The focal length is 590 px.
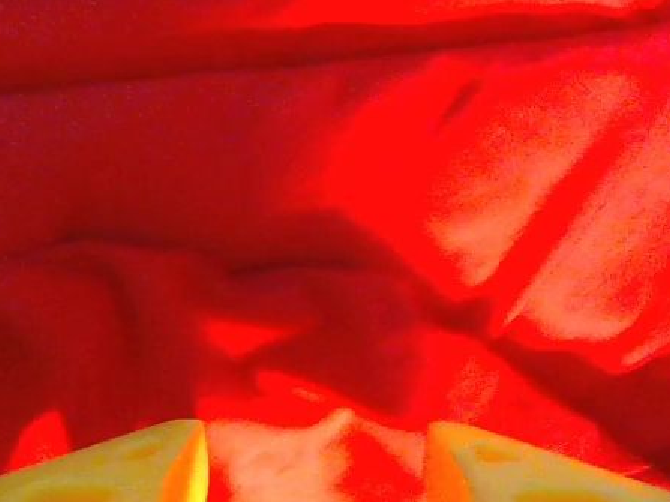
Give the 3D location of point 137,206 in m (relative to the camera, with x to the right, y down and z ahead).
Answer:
(-0.038, -0.009, 0.111)

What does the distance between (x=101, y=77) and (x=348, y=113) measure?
1.92 inches

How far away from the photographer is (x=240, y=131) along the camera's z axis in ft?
0.373

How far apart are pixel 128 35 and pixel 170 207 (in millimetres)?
34

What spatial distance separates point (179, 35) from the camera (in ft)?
0.365

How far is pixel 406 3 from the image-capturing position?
128 mm

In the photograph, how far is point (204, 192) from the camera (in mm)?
113

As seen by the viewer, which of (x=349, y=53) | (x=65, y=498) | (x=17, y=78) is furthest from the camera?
(x=349, y=53)

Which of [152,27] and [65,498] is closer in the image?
[65,498]

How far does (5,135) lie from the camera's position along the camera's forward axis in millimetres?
103

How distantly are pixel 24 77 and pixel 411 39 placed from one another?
8.0 centimetres

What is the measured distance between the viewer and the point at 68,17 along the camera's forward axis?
0.103m

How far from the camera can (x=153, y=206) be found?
4.38 inches

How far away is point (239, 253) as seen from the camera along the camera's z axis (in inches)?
4.63

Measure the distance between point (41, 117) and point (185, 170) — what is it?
0.028 m

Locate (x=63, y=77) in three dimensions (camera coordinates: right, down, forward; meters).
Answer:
(-0.051, -0.033, 0.106)

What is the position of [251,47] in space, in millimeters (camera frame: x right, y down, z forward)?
(-17, -41, 117)

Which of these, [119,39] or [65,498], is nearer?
[65,498]

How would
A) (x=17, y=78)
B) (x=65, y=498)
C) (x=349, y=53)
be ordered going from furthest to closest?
(x=349, y=53) > (x=17, y=78) > (x=65, y=498)

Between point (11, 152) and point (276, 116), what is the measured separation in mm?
50

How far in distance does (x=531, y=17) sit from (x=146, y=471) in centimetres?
12.8

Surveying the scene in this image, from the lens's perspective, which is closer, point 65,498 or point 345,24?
point 65,498

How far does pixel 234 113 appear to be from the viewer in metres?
0.113
